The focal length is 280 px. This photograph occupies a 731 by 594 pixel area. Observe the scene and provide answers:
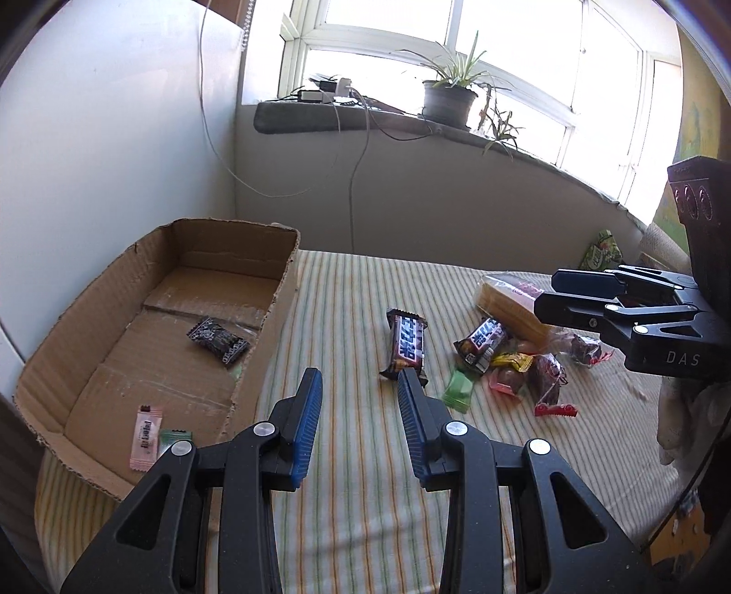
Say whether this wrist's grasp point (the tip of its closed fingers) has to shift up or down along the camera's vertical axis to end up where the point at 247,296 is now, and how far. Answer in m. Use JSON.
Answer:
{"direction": "up", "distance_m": 0.042}

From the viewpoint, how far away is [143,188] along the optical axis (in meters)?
0.259

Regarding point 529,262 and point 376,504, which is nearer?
point 376,504

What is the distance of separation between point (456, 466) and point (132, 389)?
0.224 m

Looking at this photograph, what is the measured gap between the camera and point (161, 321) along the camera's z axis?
0.713 feet

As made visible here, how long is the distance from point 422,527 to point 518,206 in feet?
2.647

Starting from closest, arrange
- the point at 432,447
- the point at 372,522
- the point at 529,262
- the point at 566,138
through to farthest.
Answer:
1. the point at 432,447
2. the point at 372,522
3. the point at 529,262
4. the point at 566,138

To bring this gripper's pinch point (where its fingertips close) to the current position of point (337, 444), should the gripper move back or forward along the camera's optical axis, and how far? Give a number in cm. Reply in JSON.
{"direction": "forward", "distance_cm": 4.0}

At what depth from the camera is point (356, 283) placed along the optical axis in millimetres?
316

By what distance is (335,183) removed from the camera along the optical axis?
62.1cm

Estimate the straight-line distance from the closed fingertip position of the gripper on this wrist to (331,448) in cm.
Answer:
7.3

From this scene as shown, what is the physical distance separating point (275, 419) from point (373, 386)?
139 mm

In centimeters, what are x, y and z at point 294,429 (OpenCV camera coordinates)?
(-2.0, 3.8, 7.8)

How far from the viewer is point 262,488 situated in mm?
56

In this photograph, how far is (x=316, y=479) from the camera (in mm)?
148

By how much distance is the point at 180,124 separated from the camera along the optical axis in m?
0.298

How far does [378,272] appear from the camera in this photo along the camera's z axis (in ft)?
1.110

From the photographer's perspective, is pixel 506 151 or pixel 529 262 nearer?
pixel 506 151

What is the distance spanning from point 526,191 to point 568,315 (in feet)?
2.354

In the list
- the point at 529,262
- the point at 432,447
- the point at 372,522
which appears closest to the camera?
the point at 432,447

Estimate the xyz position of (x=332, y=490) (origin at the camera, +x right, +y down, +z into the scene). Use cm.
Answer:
(-1.7, 11.4, 14.4)

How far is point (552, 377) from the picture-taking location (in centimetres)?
20.4

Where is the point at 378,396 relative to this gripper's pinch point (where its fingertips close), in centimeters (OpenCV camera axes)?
(1.4, 3.6, 7.8)

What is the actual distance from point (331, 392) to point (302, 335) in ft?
0.208

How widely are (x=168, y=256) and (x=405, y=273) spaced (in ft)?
0.948

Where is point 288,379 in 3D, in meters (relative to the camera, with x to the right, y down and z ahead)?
(-0.056, 0.058, 0.207)
